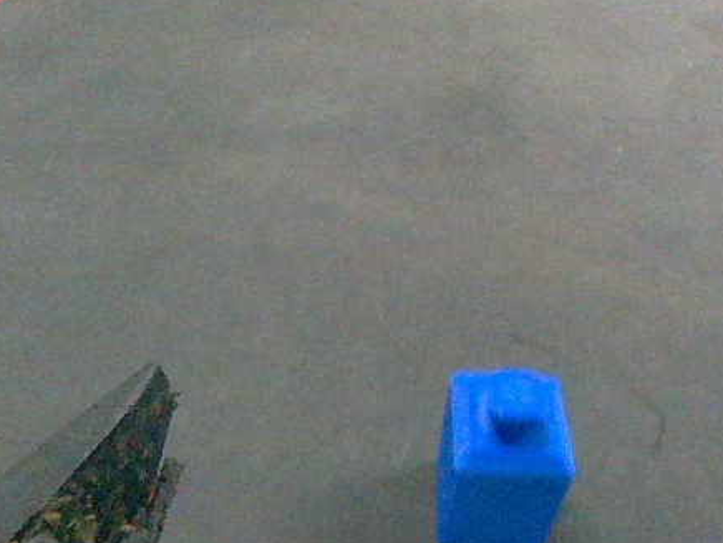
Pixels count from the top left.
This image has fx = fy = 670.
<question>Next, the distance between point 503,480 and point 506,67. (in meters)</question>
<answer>0.518 m</answer>
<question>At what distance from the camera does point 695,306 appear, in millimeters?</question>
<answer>408 mm</answer>
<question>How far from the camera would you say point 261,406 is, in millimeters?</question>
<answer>349 mm</answer>
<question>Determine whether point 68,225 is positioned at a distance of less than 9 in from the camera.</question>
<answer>no</answer>
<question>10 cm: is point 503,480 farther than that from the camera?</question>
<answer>yes</answer>
